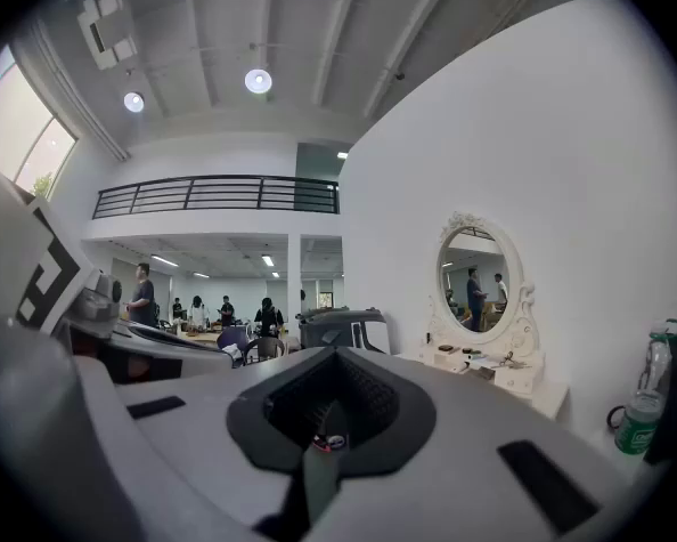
Can you tell me which is farther away, the spot at pixel (x=352, y=323) or the spot at pixel (x=255, y=195)?
The spot at pixel (x=255, y=195).
Which one is more distant from the lens: the spot at pixel (x=441, y=199) or the spot at pixel (x=227, y=390)?
The spot at pixel (x=441, y=199).
Less than 4 feet between the lens and the spot at pixel (x=368, y=289)?
Nope.
Which object lies further away from the lens, the spot at pixel (x=315, y=156) or the spot at pixel (x=298, y=300)?
The spot at pixel (x=315, y=156).
Based on this photo, what's the distance between the spot at pixel (x=255, y=195) and the spot at pixel (x=368, y=289)?
9.4 feet.
